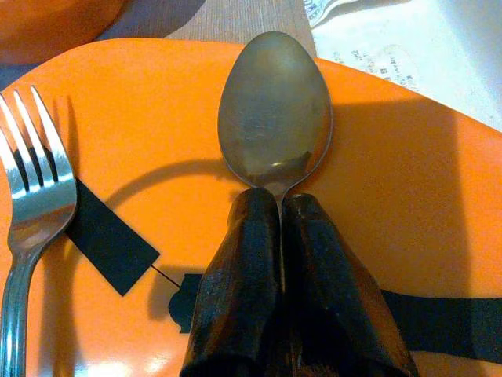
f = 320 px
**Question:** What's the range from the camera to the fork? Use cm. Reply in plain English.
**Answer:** In this image, the depth of the fork is roughly 11.6 centimeters.

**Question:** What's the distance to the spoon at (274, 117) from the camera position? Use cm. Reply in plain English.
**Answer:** Seen from the camera, the spoon at (274, 117) lies at a depth of 11.3 centimeters.

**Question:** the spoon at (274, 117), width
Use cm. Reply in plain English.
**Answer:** From the image, the width of the spoon at (274, 117) is estimated at 4.6 centimeters.

